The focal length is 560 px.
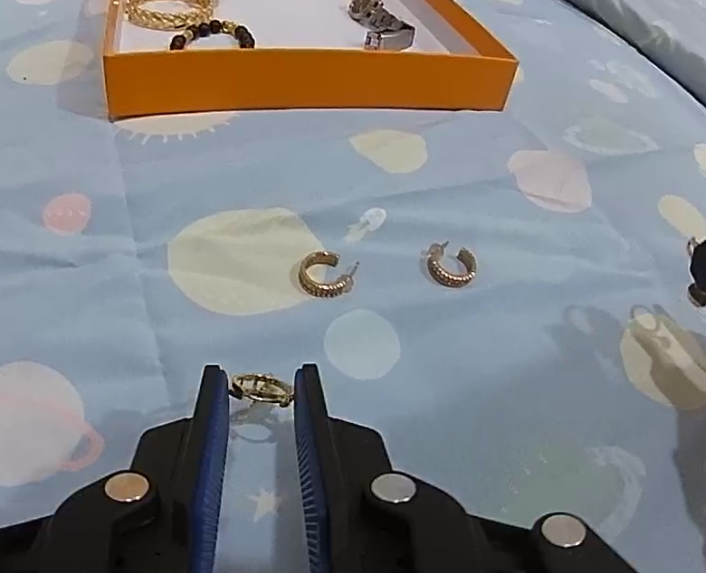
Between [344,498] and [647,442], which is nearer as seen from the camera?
[344,498]

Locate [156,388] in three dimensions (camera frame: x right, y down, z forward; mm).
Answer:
(-56, 30, 153)

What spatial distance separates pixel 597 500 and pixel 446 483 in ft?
0.168

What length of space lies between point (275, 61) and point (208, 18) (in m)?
0.114

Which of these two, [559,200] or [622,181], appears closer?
[559,200]

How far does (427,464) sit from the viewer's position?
0.506ft

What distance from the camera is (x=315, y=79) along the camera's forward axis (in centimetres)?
24.3

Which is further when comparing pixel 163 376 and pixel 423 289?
pixel 423 289

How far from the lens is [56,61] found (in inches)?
9.97

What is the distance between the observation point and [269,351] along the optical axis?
16.8cm

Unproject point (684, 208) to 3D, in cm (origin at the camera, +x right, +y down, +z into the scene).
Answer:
(18.5, -3.8, 26.6)

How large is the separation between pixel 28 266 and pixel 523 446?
174 millimetres

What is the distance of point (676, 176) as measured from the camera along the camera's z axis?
0.935 feet

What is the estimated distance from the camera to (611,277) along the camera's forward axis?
21.8cm

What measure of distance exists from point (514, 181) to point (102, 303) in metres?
0.183

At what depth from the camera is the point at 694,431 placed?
17.5cm

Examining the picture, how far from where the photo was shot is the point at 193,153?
220mm

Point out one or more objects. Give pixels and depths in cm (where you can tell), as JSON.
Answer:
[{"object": "dark bead bracelet", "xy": [214, 34]}, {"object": "watch", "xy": [373, 12], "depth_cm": 33.4}, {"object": "gold hoop earring", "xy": [262, 389]}, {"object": "orange tray", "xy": [305, 90], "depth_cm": 24.6}]
